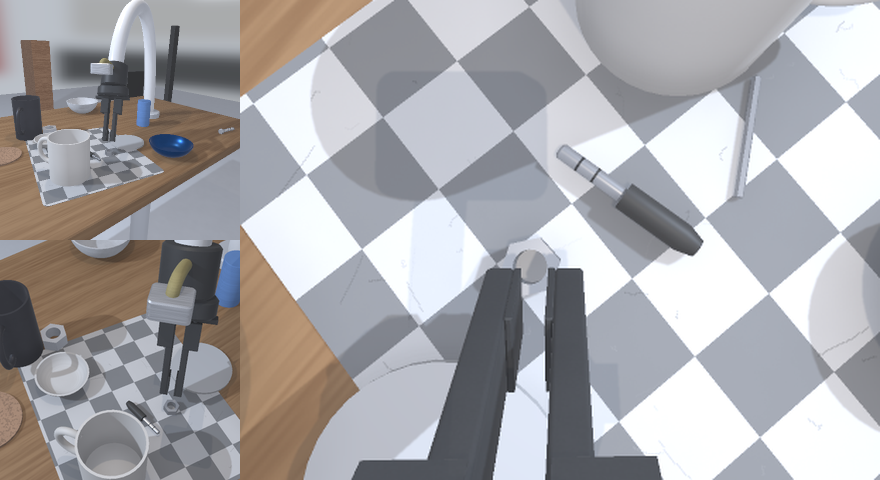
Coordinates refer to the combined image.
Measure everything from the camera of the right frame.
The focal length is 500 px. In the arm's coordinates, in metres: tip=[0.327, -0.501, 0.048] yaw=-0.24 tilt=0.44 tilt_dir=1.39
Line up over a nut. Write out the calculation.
Nut: pixel (544, 251)
Where the gripper would land: (543, 290)
Gap right in the image ~ 0.001 m
Gap up in the image ~ 0.016 m
Image right, in the arm's axes = (cos(yaw), sin(yaw)) = (cos(-0.24), sin(-0.24)) = (0.971, -0.238)
Image up, in the arm's axes = (-sin(yaw), cos(yaw)) = (0.238, 0.971)
Move = gap right * image right + gap up * image up = 0.001 * (0.971, -0.238) + 0.016 * (0.238, 0.971) = (0.005, 0.015) m
Goal = tip + move = (0.327, -0.501) + (0.005, 0.015) = (0.332, -0.486) m
Length of the move = sqrt(0.005**2 + 0.015**2) = 0.016 m
Lined up before moving (within 0.02 m)? 0.016 < 0.02, so yes
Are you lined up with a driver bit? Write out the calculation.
Driver bit: pixel (747, 137)
Where the gripper would land: (543, 290)
Gap right in the image ~ 0.080 m
Gap up in the image ~ 0.059 m
Image right, in the arm's axes = (cos(yaw), sin(yaw)) = (cos(-0.24), sin(-0.24)) = (0.971, -0.238)
Image up, in the arm's axes = (-sin(yaw), cos(yaw)) = (0.238, 0.971)
Move = gap right * image right + gap up * image up = 0.080 * (0.971, -0.238) + 0.059 * (0.238, 0.971) = (0.092, 0.038) m
Goal = tip + move = (0.327, -0.501) + (0.092, 0.038) = (0.419, -0.463) m
Length of the move = sqrt(0.092**2 + 0.038**2) = 0.100 m
Lined up (within 0.02 m)? 0.100 >= 0.02, so no
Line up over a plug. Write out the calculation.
Plug: pixel (637, 205)
Where the gripper would land: (543, 290)
Gap right in the image ~ 0.036 m
Gap up in the image ~ 0.031 m
Image right, in the arm's axes = (cos(yaw), sin(yaw)) = (cos(-0.24), sin(-0.24)) = (0.971, -0.238)
Image up, in the arm's axes = (-sin(yaw), cos(yaw)) = (0.238, 0.971)
Move = gap right * image right + gap up * image up = 0.036 * (0.971, -0.238) + 0.031 * (0.238, 0.971) = (0.042, 0.022) m
Goal = tip + move = (0.327, -0.501) + (0.042, 0.022) = (0.369, -0.479) m
Length of the move = sqrt(0.042**2 + 0.022**2) = 0.047 m
Lined up before moving (within 0.02 m)? 0.047 >= 0.02, so no
